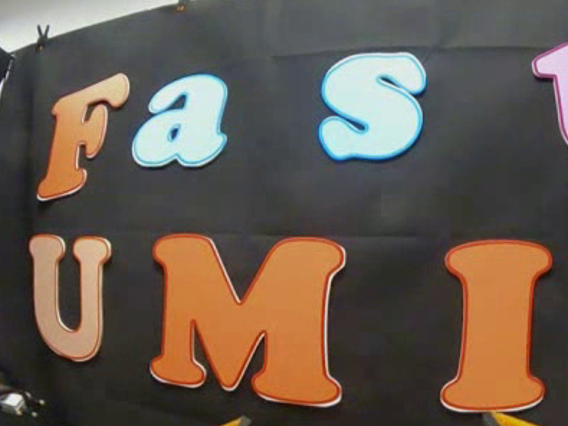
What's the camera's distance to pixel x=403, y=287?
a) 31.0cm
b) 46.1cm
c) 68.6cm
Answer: c
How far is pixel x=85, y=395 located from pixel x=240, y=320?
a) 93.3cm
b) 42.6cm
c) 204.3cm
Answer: b
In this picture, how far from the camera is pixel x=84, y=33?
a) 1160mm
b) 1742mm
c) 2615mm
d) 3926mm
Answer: a
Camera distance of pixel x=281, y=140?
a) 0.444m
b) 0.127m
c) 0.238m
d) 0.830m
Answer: d
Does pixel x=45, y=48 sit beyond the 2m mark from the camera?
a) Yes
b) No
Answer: b
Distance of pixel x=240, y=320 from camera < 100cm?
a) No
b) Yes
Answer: b
